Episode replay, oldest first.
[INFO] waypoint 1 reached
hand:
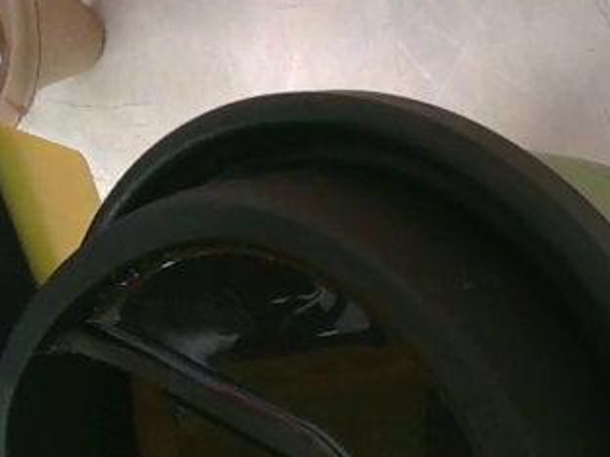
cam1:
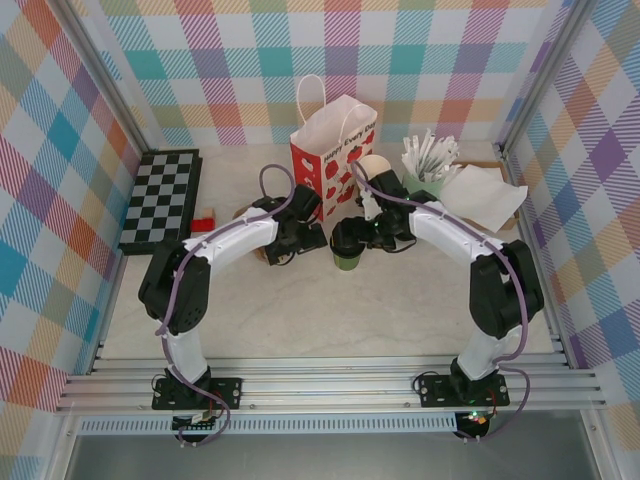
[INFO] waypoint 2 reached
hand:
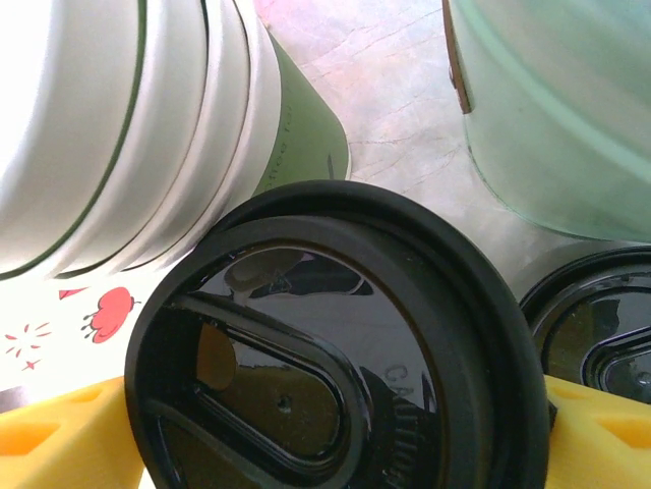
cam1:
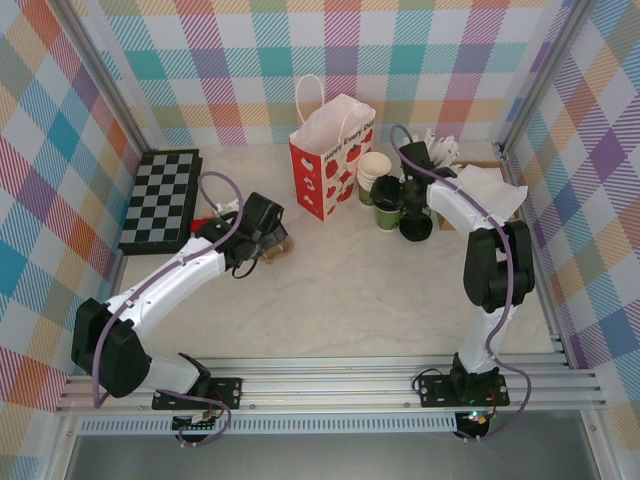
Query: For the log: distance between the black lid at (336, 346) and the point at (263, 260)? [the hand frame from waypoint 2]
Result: About 2.1 centimeters.
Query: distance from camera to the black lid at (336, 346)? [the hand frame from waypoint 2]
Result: About 7.3 centimeters.
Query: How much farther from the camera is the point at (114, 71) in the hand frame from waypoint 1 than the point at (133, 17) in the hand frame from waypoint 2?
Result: 20.1 centimeters.
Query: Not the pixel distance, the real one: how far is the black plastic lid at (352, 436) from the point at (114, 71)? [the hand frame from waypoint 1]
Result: About 20.0 centimeters.
